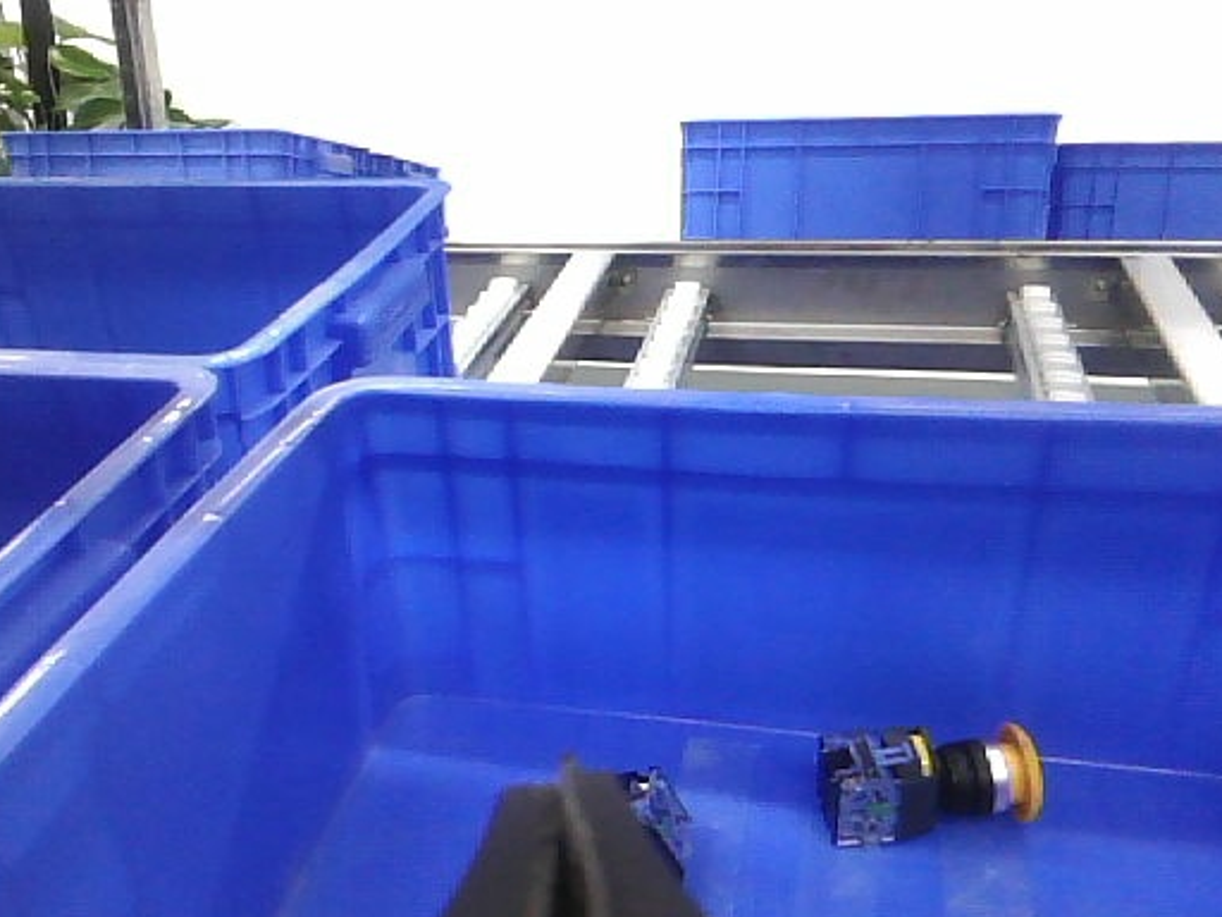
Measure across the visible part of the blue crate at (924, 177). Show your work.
Actual size ≈ 34.9 cm
Opposite edges: (683, 176), (1048, 176)
Size in the image = 1048 - 683 = 365 px
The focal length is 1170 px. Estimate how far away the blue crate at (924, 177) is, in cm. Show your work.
Depth = focal length · actual size / size in the image = 1170 · 34.9 / 365 = 111.9 cm
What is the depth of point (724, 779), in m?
0.479
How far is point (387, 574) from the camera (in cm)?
50.4
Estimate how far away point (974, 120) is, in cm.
111.9
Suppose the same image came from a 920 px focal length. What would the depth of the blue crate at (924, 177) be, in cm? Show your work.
Depth = focal length · actual size / size in the image = 920 · 34.9 / 365 = 88.0 cm
